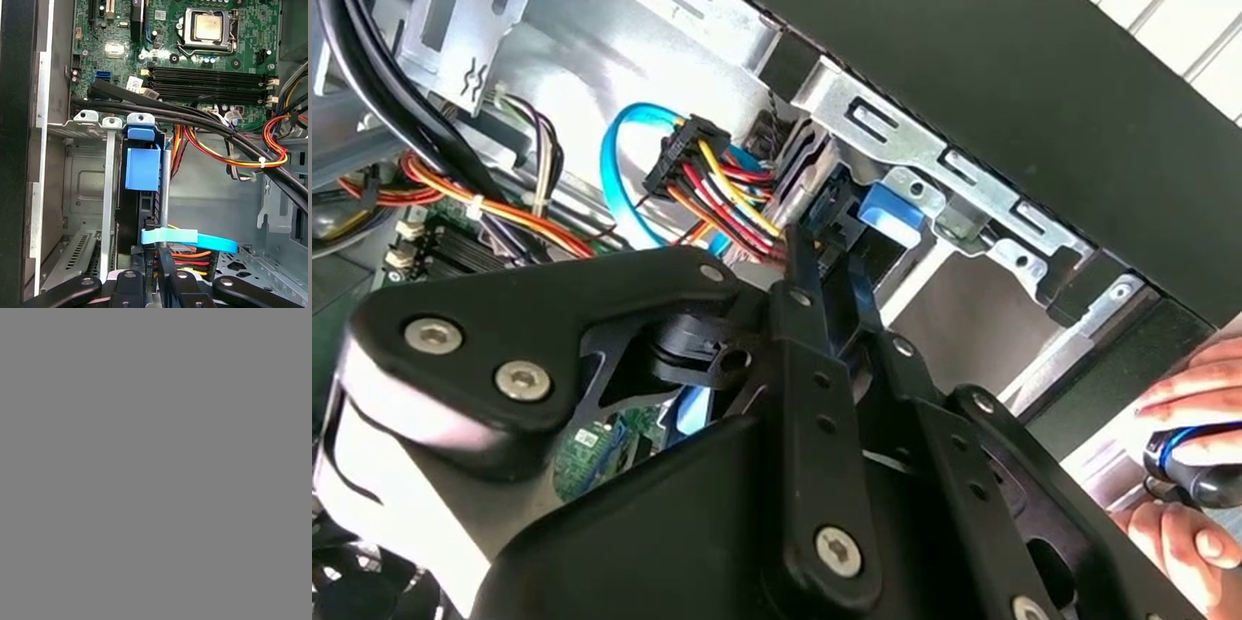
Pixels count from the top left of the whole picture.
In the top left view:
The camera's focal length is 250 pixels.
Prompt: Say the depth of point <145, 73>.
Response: 283 millimetres

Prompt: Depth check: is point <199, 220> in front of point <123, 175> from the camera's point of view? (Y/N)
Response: N

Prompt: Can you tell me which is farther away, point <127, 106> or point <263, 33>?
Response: point <263, 33>

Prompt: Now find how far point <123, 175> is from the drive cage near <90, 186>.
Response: 157 millimetres

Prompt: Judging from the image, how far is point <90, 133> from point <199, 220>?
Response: 186 millimetres

